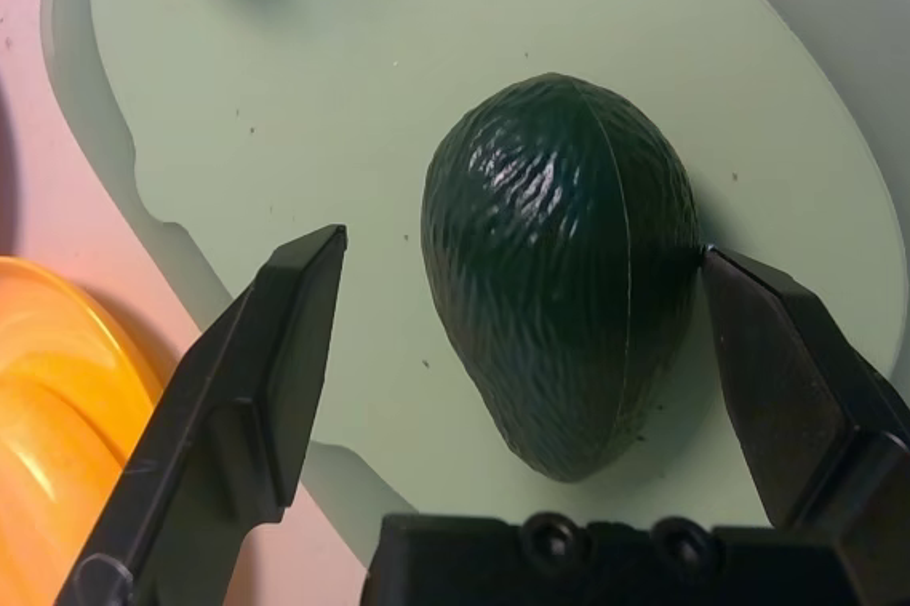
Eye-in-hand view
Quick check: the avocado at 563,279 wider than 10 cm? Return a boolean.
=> False
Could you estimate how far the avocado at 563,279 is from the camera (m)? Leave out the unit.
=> 0.116
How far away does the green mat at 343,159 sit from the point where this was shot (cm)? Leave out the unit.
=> 21.8
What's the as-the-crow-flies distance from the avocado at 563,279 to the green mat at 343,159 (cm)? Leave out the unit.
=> 12.3
